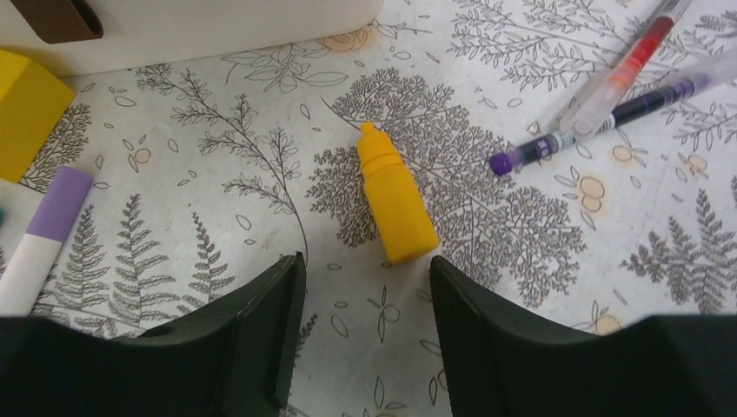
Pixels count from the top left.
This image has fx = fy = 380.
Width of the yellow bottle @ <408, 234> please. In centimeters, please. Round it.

Around 2 centimetres across.

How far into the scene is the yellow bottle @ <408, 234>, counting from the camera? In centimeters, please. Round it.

Its depth is about 14 centimetres.

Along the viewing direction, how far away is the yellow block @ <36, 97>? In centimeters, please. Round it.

16 centimetres, roughly.

